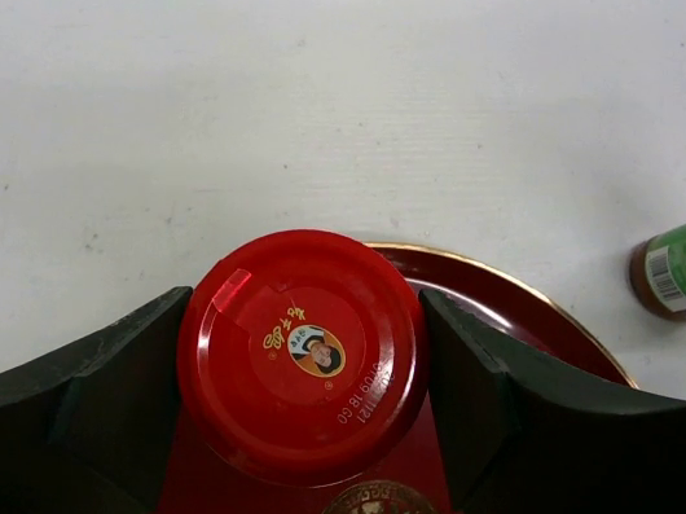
1. distance from camera to the spot at pixel (426, 335)? Answer in a sentence.
I'd estimate 12.8 cm.
2. For this photo, is the spot at pixel (87, 227) or the spot at pixel (638, 84) closer to the camera? Tell me briefly.
Closer: the spot at pixel (87, 227)
3. Let me know the depth of the spot at pixel (331, 201). Tell me briefly.
Somewhere near 29.4 cm.
4. How far from the camera would you say the spot at pixel (603, 372) is? Tell me briefly.
26.6 cm.
5. The spot at pixel (348, 137) is how far from the camera? Tell me briefly.
Somewhere near 30.7 cm.
6. How much distance separates the camera from the spot at pixel (365, 89)? Tell me briefly.
31.9 cm or so.
